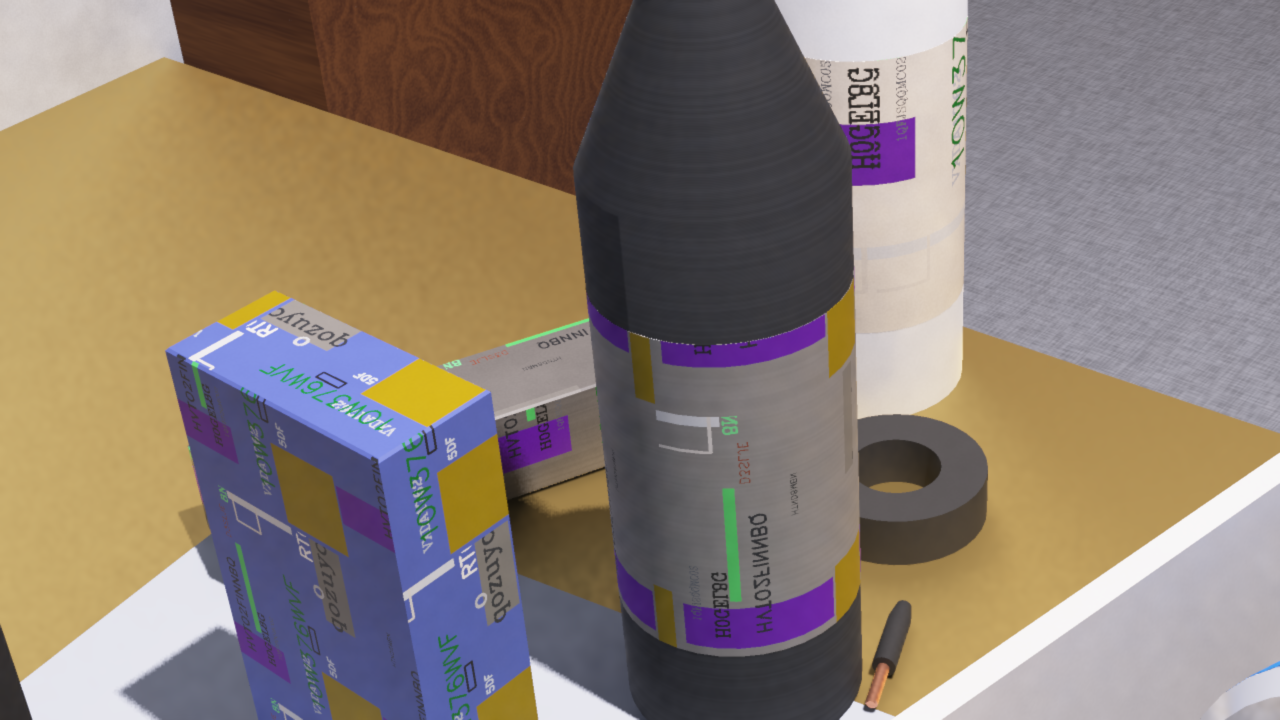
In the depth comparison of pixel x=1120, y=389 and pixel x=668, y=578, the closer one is pixel x=668, y=578.
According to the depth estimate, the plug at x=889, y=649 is 0.615 m from the camera.
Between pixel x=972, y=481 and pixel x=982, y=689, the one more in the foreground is pixel x=982, y=689.
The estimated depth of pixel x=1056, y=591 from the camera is 0.646 m.
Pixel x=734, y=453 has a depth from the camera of 0.530 m.
